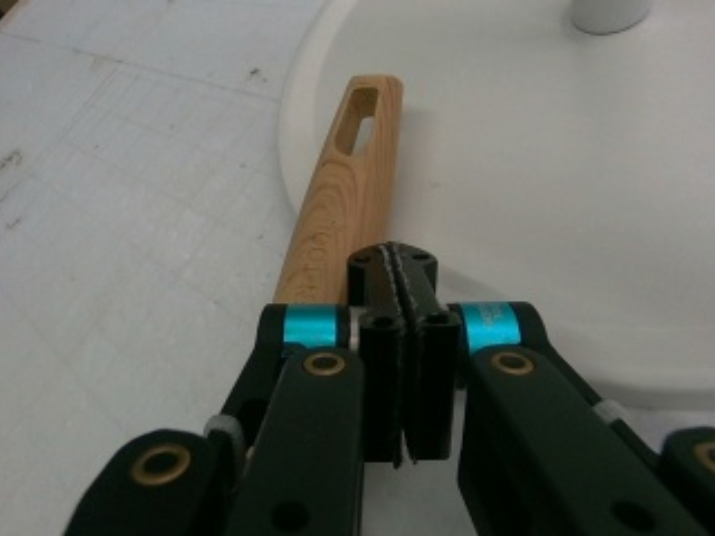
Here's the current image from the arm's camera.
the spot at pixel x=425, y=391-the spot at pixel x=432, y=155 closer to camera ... The spot at pixel x=425, y=391.
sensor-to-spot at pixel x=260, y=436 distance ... 5.6 cm.
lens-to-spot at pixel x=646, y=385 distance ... 9.3 cm.
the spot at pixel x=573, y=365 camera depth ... 9.8 cm.
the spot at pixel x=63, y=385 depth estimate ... 16.3 cm.
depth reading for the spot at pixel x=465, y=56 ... 14.7 cm.
